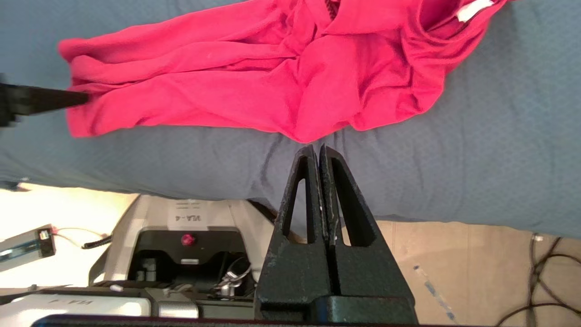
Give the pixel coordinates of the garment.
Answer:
(254, 81)

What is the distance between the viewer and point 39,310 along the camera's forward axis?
0.358 metres

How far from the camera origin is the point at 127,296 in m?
0.395

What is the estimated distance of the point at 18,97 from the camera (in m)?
0.273

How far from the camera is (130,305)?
38.2 cm

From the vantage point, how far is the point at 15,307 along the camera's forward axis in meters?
0.370
